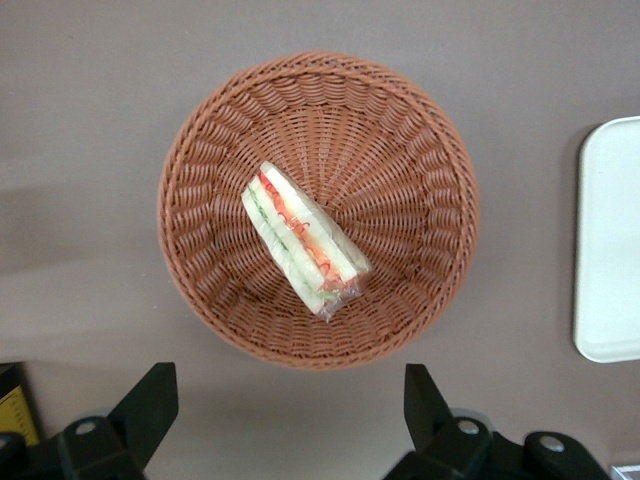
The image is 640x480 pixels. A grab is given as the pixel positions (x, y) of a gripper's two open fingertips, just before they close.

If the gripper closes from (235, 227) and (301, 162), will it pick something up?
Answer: No

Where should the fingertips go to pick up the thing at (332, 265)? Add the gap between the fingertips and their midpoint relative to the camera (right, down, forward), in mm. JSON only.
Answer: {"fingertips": [[276, 293], [352, 222]], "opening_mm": 86, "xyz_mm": [-7, 11, 315]}

